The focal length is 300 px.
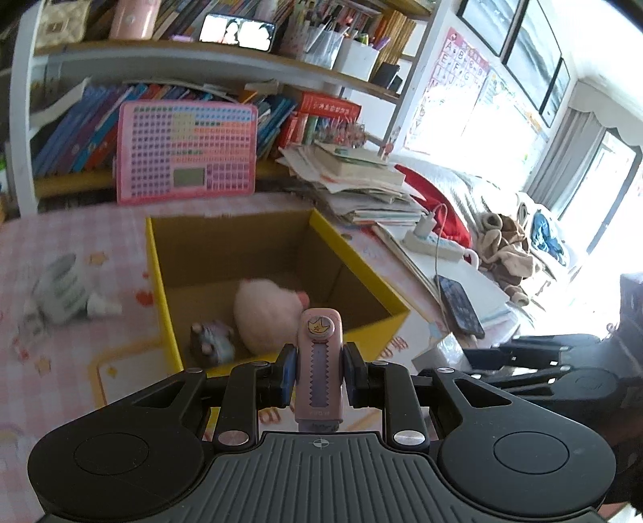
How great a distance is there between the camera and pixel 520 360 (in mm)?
197

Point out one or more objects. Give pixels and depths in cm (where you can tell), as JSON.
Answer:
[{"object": "pink fluffy ball", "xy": [267, 316], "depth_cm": 31.3}, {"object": "yellow cardboard box", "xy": [191, 318]}, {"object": "phone", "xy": [460, 305], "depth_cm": 54.7}, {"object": "pink slide eraser", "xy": [319, 362], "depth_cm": 13.5}, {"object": "pink keyboard toy", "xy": [187, 153], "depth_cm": 54.8}, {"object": "small grey-blue toy", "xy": [213, 342], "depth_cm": 30.0}]

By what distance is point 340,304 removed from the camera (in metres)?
0.412

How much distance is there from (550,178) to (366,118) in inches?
122.73

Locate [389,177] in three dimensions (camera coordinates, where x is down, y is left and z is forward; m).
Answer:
(-0.259, -0.172, 0.733)

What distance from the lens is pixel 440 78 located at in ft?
3.669

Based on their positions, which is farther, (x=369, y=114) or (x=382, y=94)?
(x=369, y=114)

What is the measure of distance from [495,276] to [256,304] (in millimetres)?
1680

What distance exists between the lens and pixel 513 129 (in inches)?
70.92

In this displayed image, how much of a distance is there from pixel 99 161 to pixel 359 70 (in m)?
0.656

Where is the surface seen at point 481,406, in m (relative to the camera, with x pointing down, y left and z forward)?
(0.038, -0.048, 0.075)

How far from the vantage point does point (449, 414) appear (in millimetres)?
72

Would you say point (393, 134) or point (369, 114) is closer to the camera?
point (393, 134)

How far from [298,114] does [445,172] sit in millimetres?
911

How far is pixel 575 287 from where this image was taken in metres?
2.342

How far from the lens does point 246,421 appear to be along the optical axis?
0.066 meters

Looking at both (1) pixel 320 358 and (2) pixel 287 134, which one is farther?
(2) pixel 287 134

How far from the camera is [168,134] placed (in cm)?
50.8
